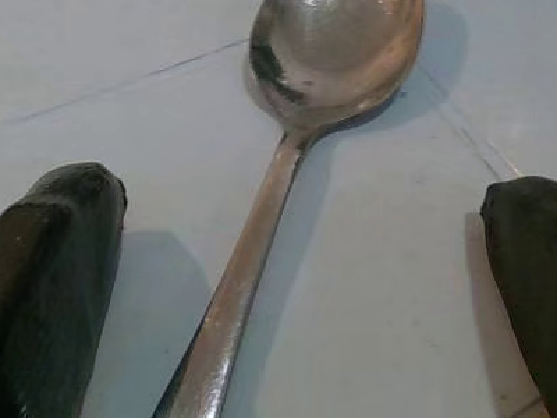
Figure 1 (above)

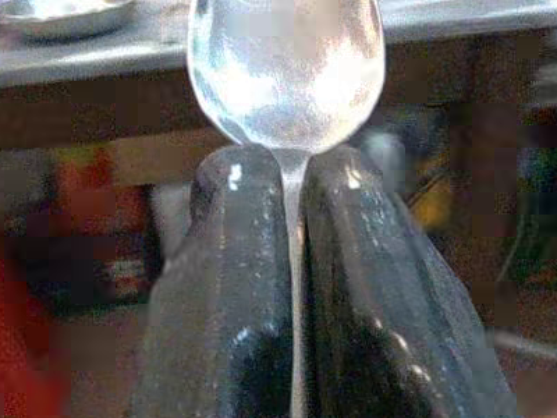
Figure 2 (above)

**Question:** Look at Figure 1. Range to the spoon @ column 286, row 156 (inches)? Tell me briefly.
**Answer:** Depth: 4.7 inches.

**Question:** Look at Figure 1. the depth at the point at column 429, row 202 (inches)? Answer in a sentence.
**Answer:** That's 4.5 inches.

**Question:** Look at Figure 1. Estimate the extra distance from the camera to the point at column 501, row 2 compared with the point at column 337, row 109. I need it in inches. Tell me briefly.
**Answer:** 1.3 inches farther.

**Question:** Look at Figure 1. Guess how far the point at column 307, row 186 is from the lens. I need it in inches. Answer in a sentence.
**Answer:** That's 4.6 inches.

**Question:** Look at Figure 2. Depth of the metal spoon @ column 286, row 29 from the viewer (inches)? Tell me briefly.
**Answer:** 4.5 inches or so.

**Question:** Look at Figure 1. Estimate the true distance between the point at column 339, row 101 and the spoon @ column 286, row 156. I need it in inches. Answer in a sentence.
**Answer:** They're about 0.7 inches apart.

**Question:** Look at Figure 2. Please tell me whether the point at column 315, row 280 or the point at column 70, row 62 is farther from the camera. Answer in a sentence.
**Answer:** The point at column 70, row 62 is further.

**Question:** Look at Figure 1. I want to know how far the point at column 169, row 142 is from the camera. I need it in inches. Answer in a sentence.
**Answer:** I'd estimate 5.0 inches.

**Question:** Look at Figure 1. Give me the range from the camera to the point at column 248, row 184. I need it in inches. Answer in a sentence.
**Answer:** It's 4.6 inches away.

